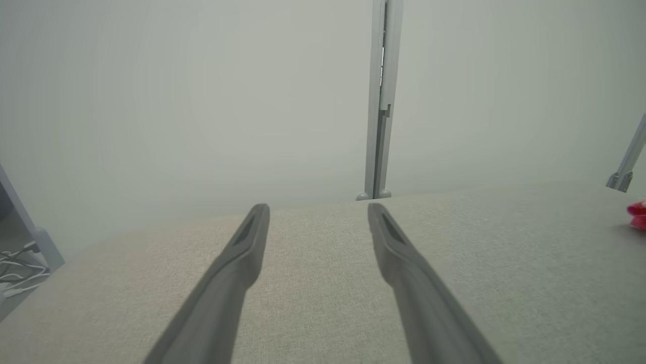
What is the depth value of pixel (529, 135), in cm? 76.7
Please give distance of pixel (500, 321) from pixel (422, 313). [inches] 8.9
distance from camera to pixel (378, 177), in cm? 75.8
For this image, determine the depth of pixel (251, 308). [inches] 9.7
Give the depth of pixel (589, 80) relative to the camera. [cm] 71.4
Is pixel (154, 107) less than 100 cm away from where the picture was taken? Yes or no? Yes.
